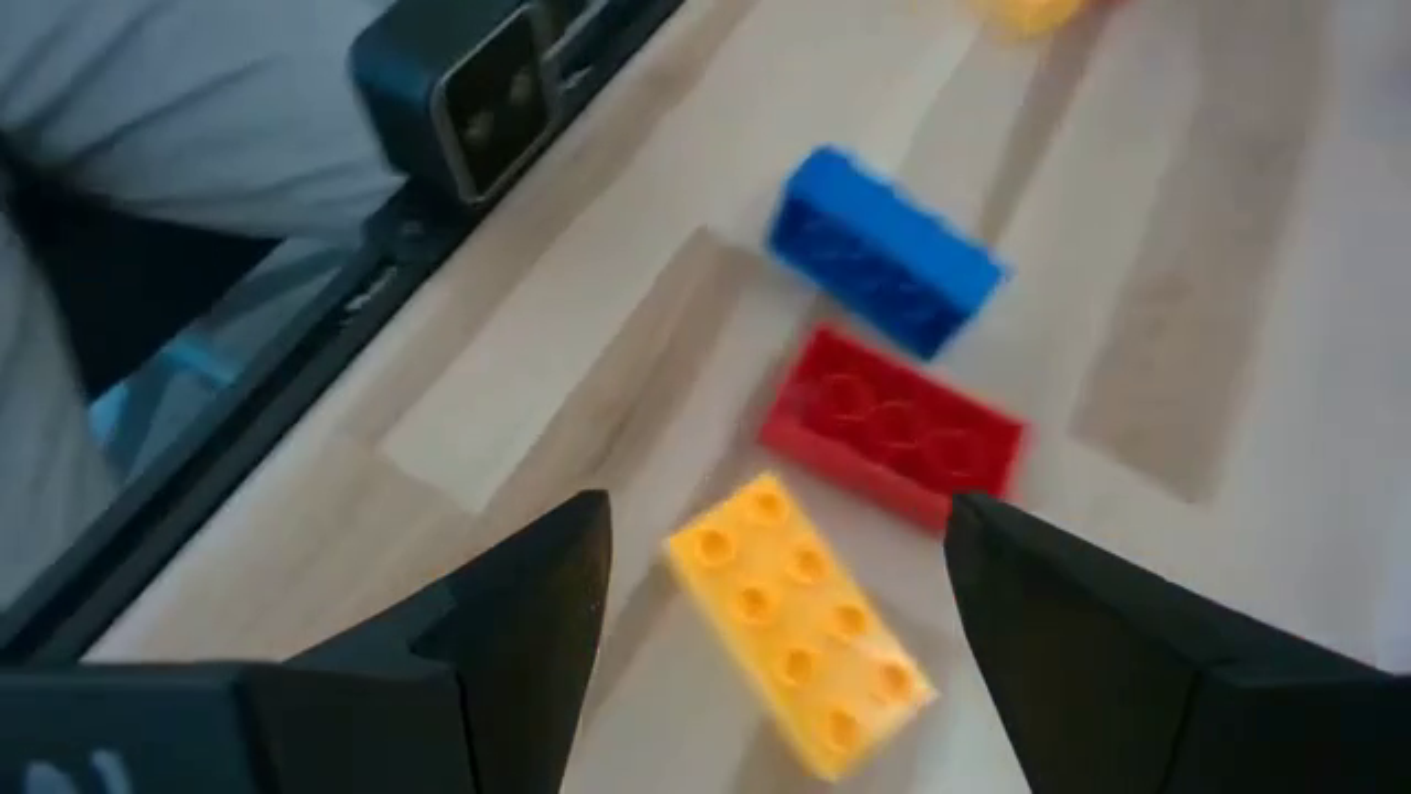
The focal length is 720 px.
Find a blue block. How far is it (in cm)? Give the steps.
Pixel: (887, 217)
Edge pixels: (786, 183), (969, 317)
Apparent size = √((969 − 786)² + (317 − 183)²) = 227 px
Actual size ≈ 6.1 cm
Depth = focal length × actual size ÷ apparent size = 720 × 6.1 ÷ 227 = 19.3 cm
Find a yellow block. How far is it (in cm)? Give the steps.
Pixel: (799, 623)
Edge pixels: (709, 511), (882, 745)
Apparent size = √((882 − 709)² + (745 − 511)²) = 291 px
Actual size ≈ 6.3 cm
Depth = focal length × actual size ÷ apparent size = 720 × 6.3 ÷ 291 = 15.6 cm
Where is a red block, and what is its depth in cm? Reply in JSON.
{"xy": [896, 426], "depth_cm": 18.2}
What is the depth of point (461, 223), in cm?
20.7
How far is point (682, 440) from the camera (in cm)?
19.4
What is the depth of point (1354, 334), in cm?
23.6
